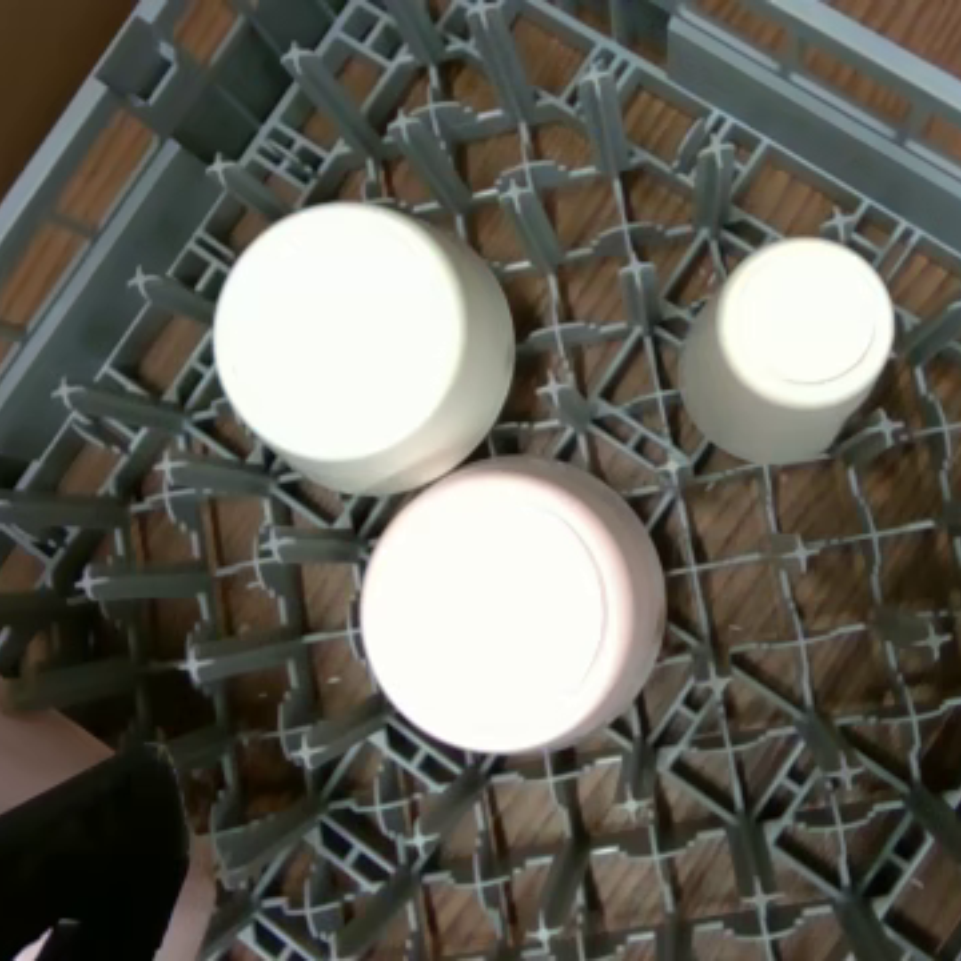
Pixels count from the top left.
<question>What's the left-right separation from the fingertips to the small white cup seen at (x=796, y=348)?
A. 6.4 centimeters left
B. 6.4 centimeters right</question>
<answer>B. 6.4 centimeters right</answer>
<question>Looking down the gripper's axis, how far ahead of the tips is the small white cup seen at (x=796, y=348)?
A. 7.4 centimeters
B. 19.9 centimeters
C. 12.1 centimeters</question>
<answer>B. 19.9 centimeters</answer>
